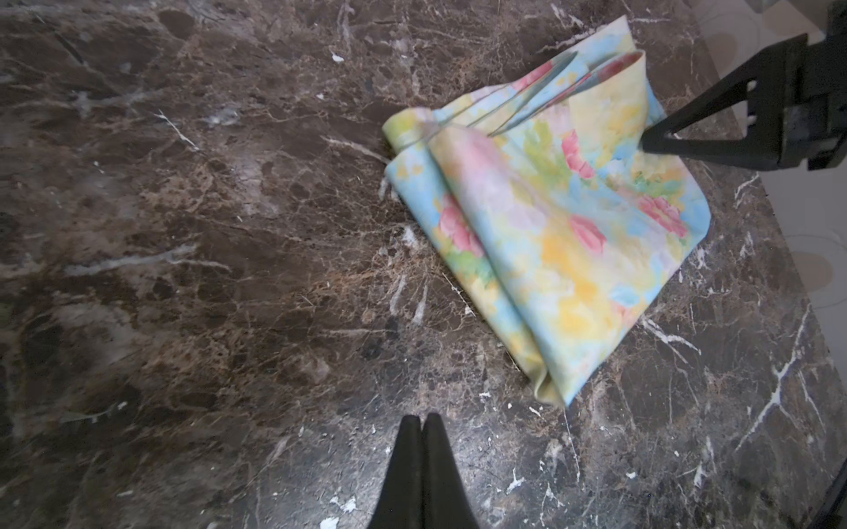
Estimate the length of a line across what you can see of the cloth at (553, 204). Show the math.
Actual span ≈ 19.8 cm
Edge pixels: (503, 84), (614, 347)
Span in pixels = √((614 - 503)² + (347 - 84)²) = 285 px
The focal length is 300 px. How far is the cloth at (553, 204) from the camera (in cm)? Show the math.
Distance = focal length × actual span / span in pixels = 300 × 19.8 / 285 = 20.8 cm
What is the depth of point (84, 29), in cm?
14.7
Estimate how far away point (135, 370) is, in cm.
13.0
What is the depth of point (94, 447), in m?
0.120
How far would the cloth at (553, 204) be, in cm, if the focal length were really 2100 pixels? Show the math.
Distance = focal length × actual span / span in pixels = 2100 × 19.8 / 285 = 145.9 cm
